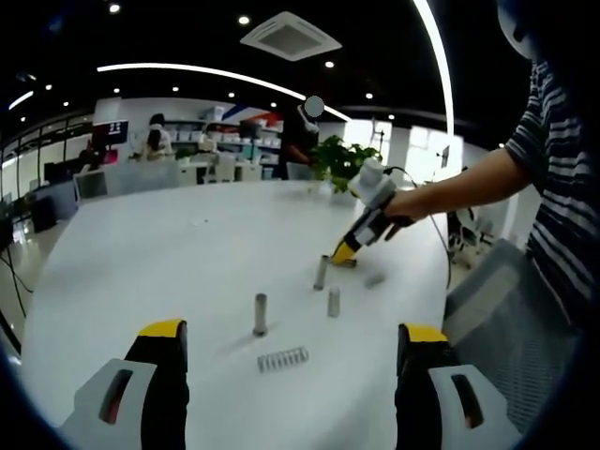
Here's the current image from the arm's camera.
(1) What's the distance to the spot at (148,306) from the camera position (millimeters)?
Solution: 205 mm
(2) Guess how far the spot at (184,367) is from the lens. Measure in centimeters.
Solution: 6 cm
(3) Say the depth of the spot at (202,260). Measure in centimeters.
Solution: 34 cm
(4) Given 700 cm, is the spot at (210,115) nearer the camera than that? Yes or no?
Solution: yes
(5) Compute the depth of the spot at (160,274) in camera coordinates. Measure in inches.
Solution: 11 in
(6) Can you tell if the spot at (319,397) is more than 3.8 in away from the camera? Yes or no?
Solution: yes
